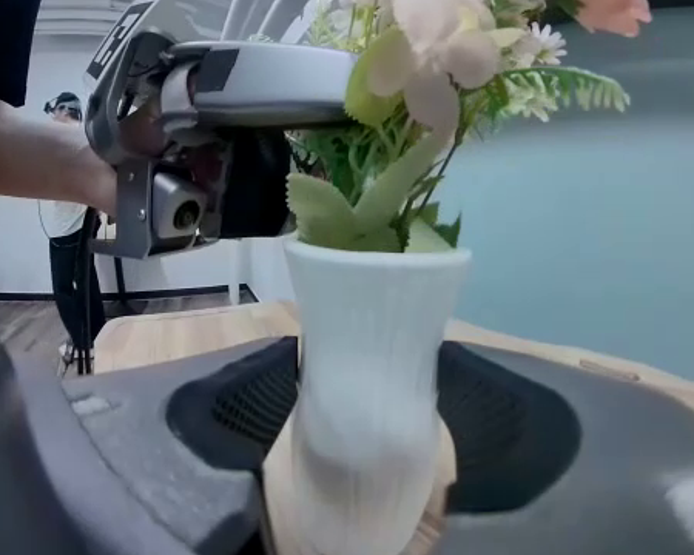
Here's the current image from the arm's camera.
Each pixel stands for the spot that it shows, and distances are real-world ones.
[INFO] Euclidean distance pixel <512, 139> to pixel <532, 167>: 13 cm
[INFO] Euclidean distance pixel <218, 117> to pixel <193, 270>: 285 cm
[INFO] Euclidean distance pixel <540, 131> to pixel <306, 17>: 125 cm
[INFO] farther target (pixel <512, 139>, pixel <218, 117>): pixel <512, 139>
[INFO] estimated depth of pixel <306, 17>: 73 cm
